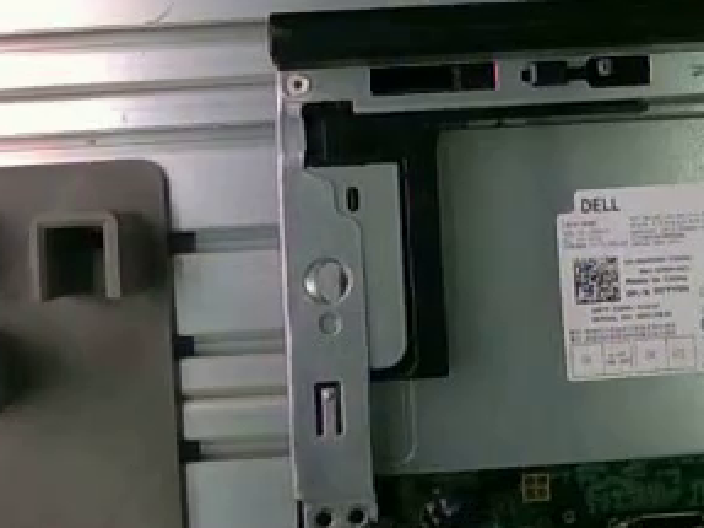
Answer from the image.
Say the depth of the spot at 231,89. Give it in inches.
14.6 inches

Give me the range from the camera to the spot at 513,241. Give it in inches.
8.6 inches

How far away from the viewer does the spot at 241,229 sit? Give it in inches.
14.7 inches

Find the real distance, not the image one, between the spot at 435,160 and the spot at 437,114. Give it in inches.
0.4 inches

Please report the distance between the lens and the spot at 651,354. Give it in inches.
8.6 inches

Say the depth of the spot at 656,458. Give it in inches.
8.7 inches

